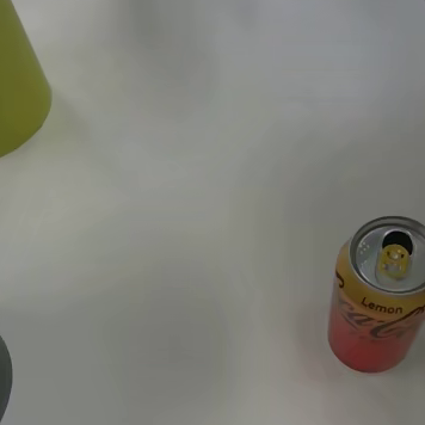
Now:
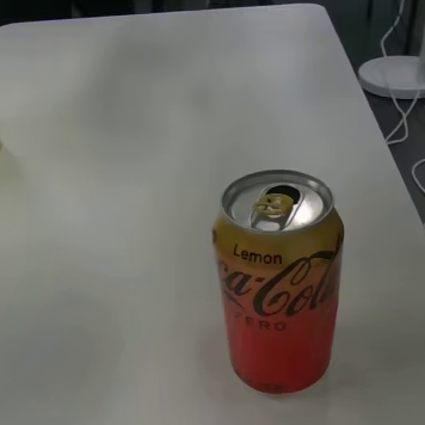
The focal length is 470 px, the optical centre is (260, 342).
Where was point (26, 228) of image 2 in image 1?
[110, 199]
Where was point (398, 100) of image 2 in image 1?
out of view
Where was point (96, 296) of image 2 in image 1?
[197, 277]
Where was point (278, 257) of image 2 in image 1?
[400, 308]
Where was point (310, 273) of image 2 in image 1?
[421, 314]
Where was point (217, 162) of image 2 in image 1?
[280, 108]
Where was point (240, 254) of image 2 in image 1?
[367, 305]
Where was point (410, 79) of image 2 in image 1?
out of view
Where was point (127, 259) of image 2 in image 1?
[215, 235]
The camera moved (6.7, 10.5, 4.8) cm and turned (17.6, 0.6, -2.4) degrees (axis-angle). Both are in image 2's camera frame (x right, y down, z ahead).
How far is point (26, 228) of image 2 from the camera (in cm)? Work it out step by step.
Same point in image 1: (110, 199)
Lens distortion: small
Without the rotation = (110, 199) rotated by (-17.6, -0.6, 2.4) degrees = (114, 341)
Parallax in y = 341 - 228 = 113 px
Pixels from centre = 341 - 342 = -1 px
Depth = (focal length × move down - pixels from centre × move ahead) / parallax = (470 × 10.5 - (-1) × 4.8) / 113 = (4935 - (-4.8)) / 113 = 4939.8 / 113 = 43.7 cm
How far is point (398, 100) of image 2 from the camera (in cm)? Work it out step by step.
Same point in image 1: out of view, so can't triangulate
Estimated depth ≈ 232.4 cm
